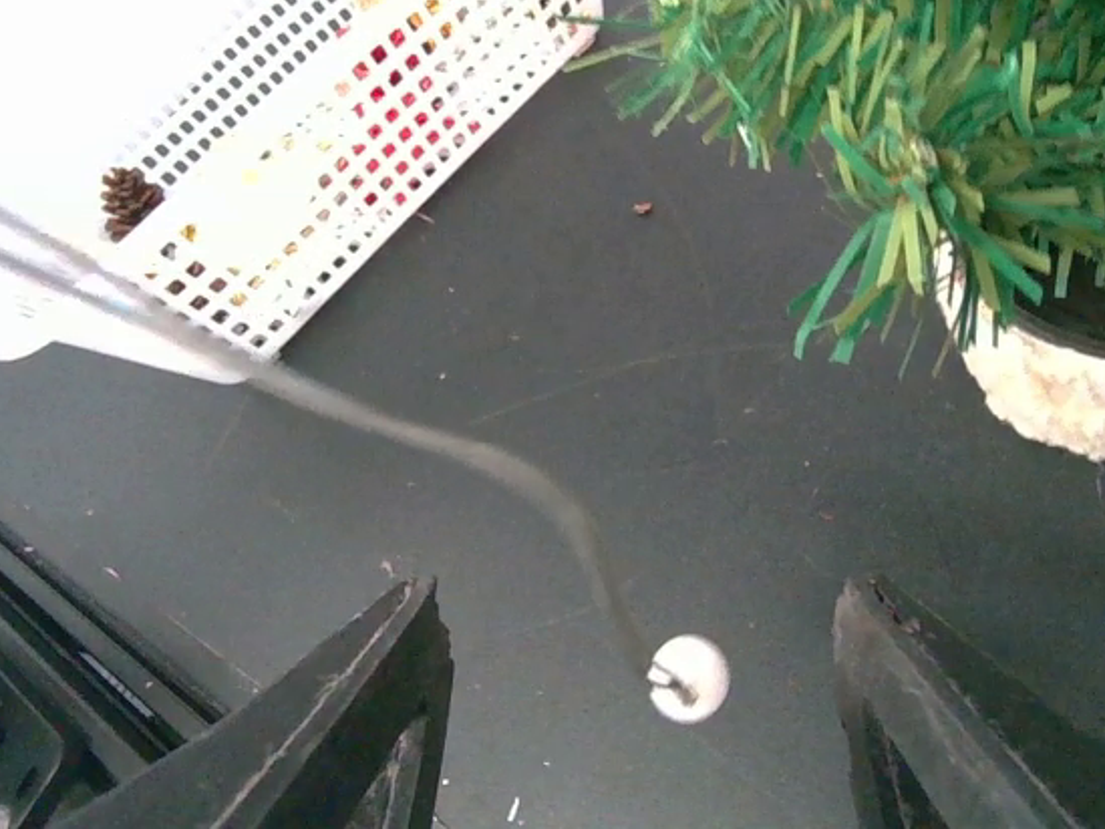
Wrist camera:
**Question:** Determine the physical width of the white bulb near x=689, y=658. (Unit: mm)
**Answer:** About 24 mm.

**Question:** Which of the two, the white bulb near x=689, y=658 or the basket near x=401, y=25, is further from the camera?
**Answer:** The basket.

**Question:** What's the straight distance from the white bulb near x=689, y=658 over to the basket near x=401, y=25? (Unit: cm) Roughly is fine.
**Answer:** About 26 cm.

